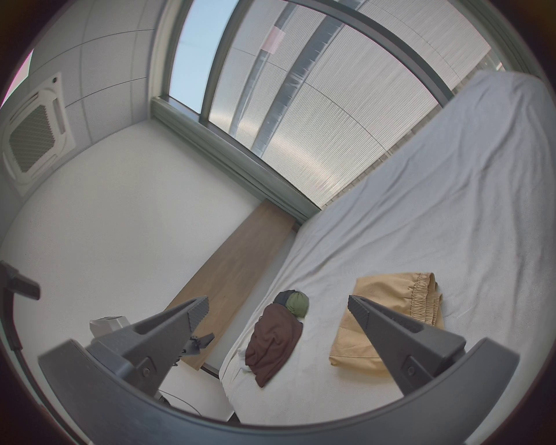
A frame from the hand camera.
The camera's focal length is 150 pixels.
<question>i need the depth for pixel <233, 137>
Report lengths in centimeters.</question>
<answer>Around 141.9 centimeters.</answer>
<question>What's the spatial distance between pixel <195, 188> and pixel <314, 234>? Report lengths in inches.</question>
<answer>About 45.6 inches.</answer>
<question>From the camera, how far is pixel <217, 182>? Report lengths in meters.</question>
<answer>The depth is 1.457 meters.</answer>
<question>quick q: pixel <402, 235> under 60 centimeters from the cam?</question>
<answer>Yes</answer>
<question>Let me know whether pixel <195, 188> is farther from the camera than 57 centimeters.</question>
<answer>Yes</answer>
